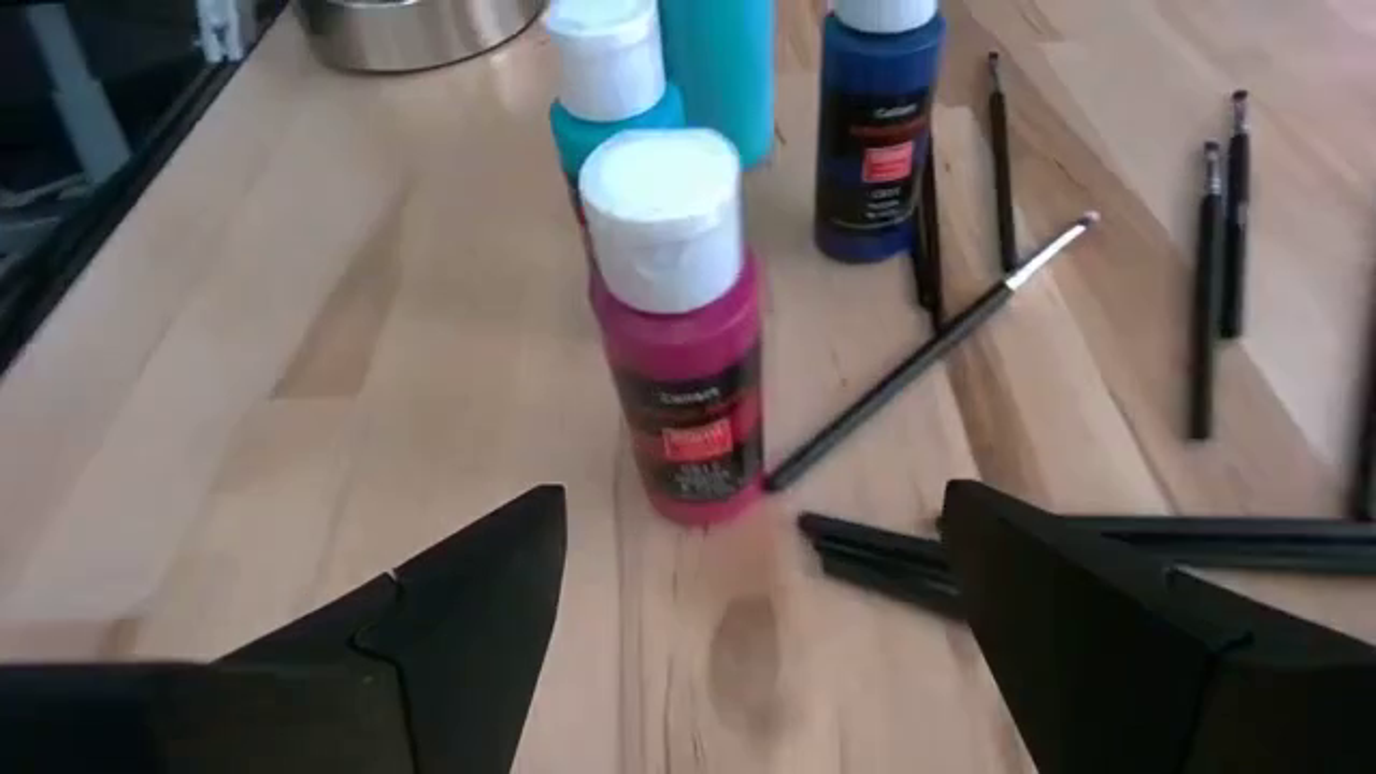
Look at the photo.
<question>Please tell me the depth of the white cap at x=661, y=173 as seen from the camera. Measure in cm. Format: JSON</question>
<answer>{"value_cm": 11.5}</answer>
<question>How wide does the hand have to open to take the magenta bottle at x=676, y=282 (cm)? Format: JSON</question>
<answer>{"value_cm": 3.1}</answer>
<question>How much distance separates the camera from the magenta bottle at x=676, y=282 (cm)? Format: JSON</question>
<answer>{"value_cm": 12.0}</answer>
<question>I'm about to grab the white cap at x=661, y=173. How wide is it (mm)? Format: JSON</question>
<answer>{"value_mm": 26}</answer>
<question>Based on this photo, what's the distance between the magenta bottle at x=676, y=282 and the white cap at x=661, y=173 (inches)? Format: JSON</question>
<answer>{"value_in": 0.7}</answer>
